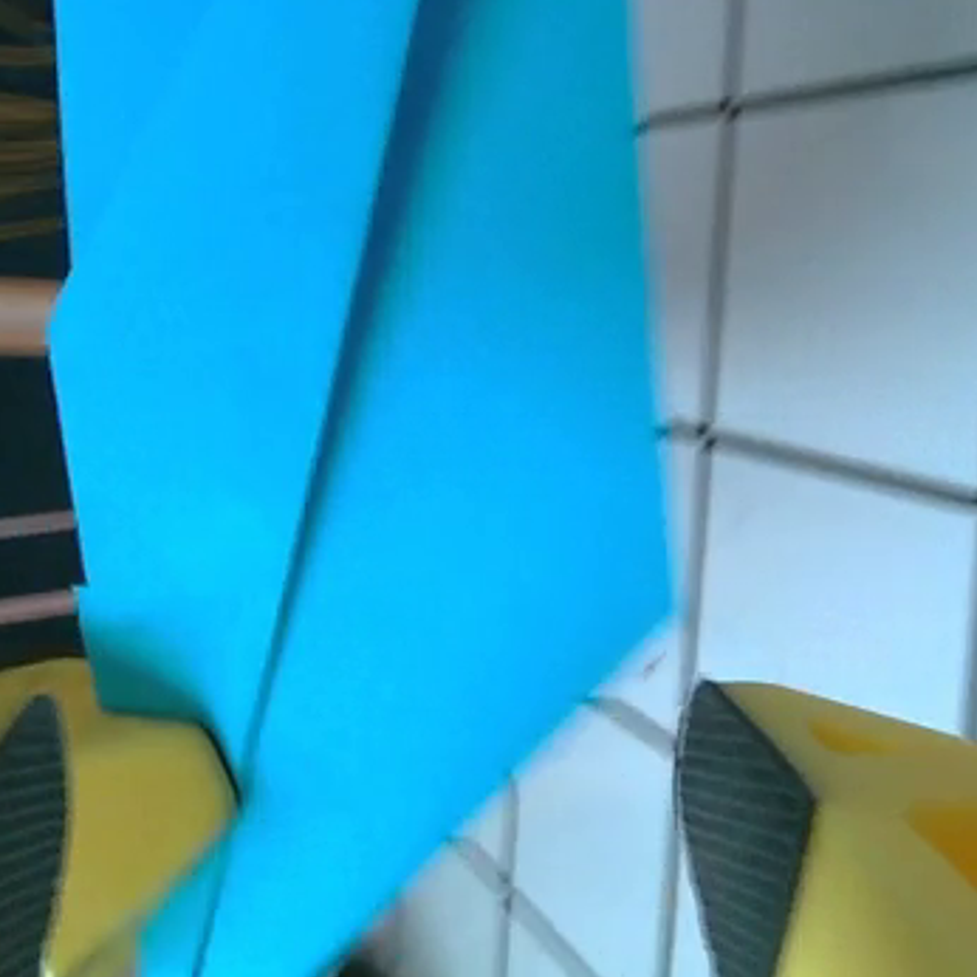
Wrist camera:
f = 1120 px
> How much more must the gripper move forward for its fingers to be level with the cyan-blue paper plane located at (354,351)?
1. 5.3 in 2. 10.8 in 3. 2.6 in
3
